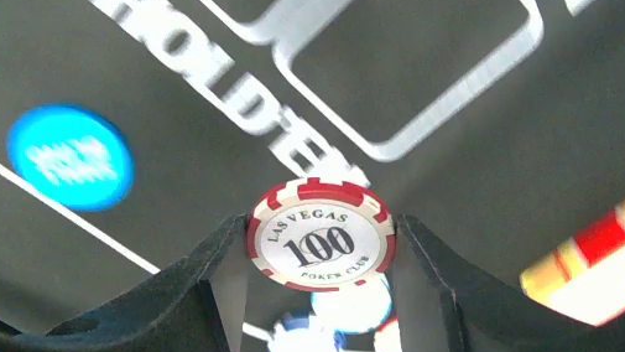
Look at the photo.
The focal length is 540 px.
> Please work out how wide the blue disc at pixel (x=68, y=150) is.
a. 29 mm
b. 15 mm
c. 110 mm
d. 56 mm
d. 56 mm
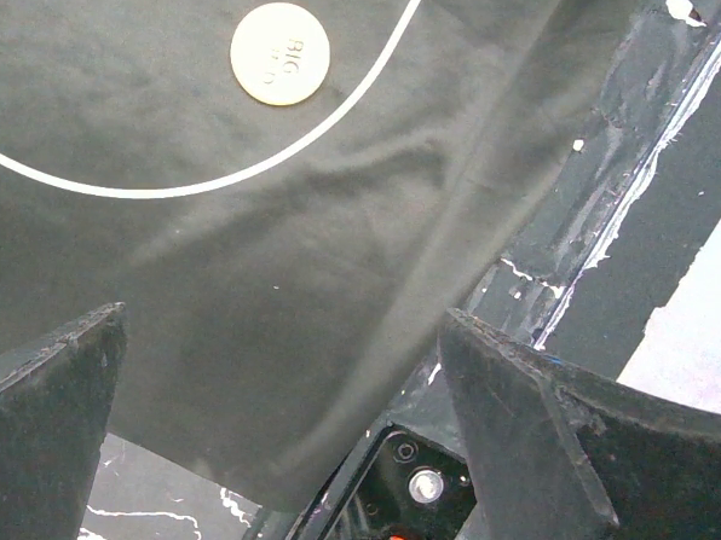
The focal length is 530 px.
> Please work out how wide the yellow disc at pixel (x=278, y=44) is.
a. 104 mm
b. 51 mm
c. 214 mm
b. 51 mm
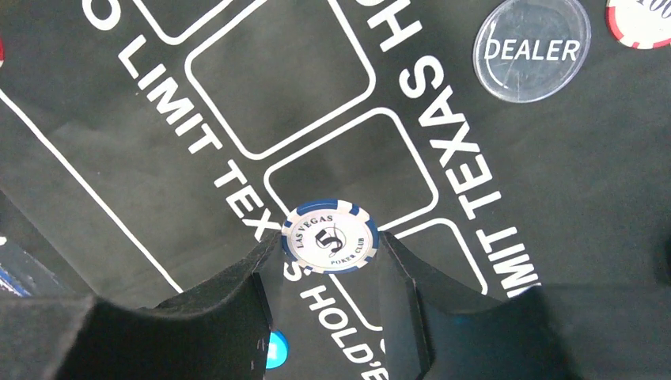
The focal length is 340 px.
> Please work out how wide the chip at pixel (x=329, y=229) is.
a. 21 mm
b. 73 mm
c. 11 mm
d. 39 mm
d. 39 mm
